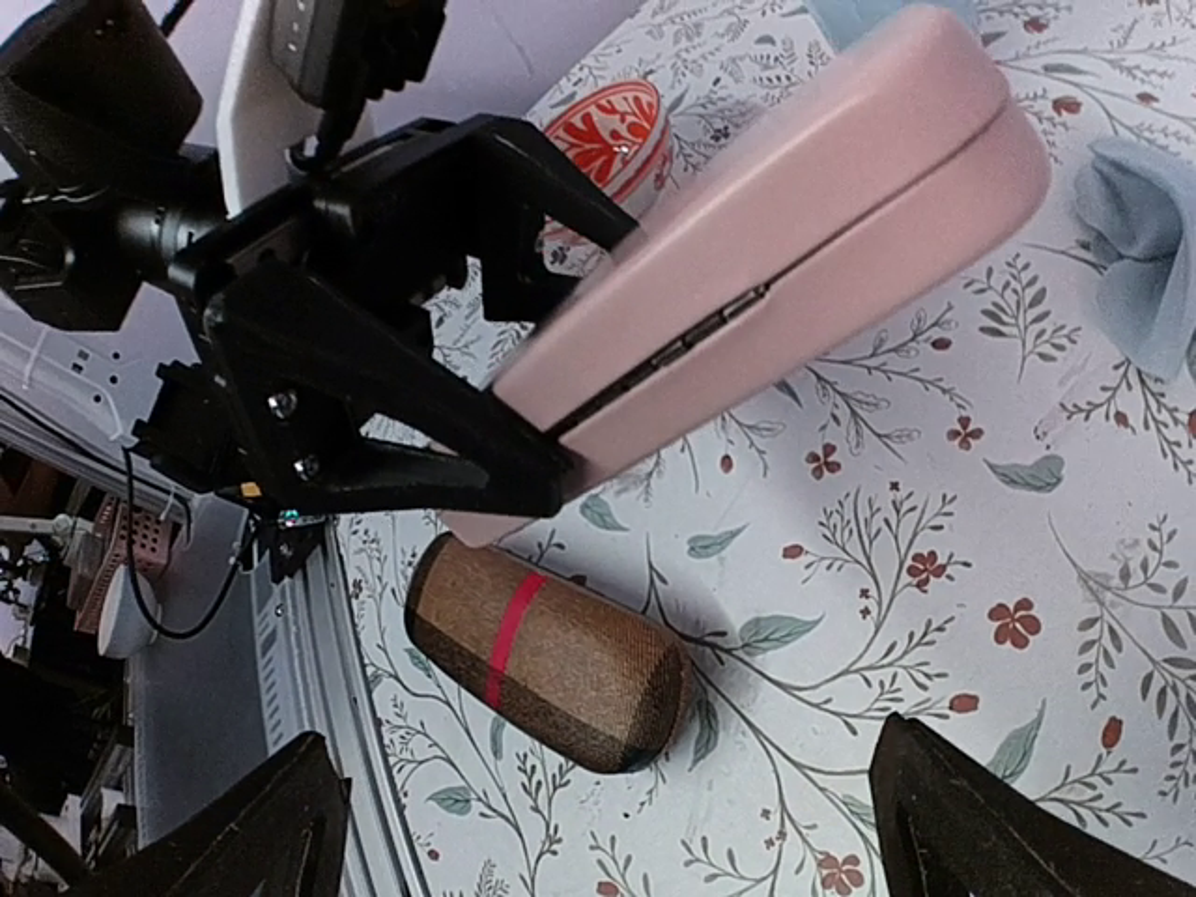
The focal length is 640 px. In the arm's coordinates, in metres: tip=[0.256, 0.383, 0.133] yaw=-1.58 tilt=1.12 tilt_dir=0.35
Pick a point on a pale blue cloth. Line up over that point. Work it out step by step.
Pale blue cloth: at (1118, 197)
Where the gripper would land: (837, 768)
Offset right in the picture ~ 0.164 m
Offset up in the picture ~ 0.165 m
Picture right, in the arm's axes = (cos(yaw), sin(yaw)) = (cos(-1.58), sin(-1.58)) = (-0.009, -1.000)
Picture up, in the arm's axes = (-sin(yaw), cos(yaw)) = (1.000, -0.009)
Move = offset right * picture right + offset up * picture up = 0.164 * (-0.009, -1.000) + 0.165 * (1.000, -0.009) = (0.164, -0.165) m
Goal = tip + move = (0.256, 0.383) + (0.164, -0.165) = (0.420, 0.218) m
Length of the move = sqrt(0.164**2 + (-0.165)**2) = 0.233 m
Lined up before the move (within 0.02 m)? 0.233 >= 0.02, so no
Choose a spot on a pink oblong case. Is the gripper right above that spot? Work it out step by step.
Pink oblong case: at (903, 167)
Where the gripper would land: (837, 768)
Offset right in the picture ~ 0.069 m
Offset up in the picture ~ 0.059 m
Picture right, in the arm's axes = (cos(yaw), sin(yaw)) = (cos(-1.58), sin(-1.58)) = (-0.009, -1.000)
Picture up, in the arm's axes = (-sin(yaw), cos(yaw)) = (1.000, -0.009)
Move = offset right * picture right + offset up * picture up = 0.069 * (-0.009, -1.000) + 0.059 * (1.000, -0.009) = (0.058, -0.070) m
Goal = tip + move = (0.256, 0.383) + (0.058, -0.070) = (0.314, 0.313) m
Length of the move = sqrt(0.058**2 + (-0.070)**2) = 0.091 m
Lined up (within 0.02 m)? 0.091 >= 0.02, so no
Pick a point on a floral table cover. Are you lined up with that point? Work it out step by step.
Floral table cover: at (940, 531)
Where the gripper would land: (837, 768)
Offset right in the picture ~ 0.047 m
Offset up in the picture ~ 0.069 m
Picture right, in the arm's axes = (cos(yaw), sin(yaw)) = (cos(-1.58), sin(-1.58)) = (-0.009, -1.000)
Picture up, in the arm's axes = (-sin(yaw), cos(yaw)) = (1.000, -0.009)
Move = offset right * picture right + offset up * picture up = 0.047 * (-0.009, -1.000) + 0.069 * (1.000, -0.009) = (0.069, -0.048) m
Goal = tip + move = (0.256, 0.383) + (0.069, -0.048) = (0.325, 0.335) m
Length of the move = sqrt(0.069**2 + (-0.048)**2) = 0.084 m
Lined up (within 0.02 m)? 0.084 >= 0.02, so no
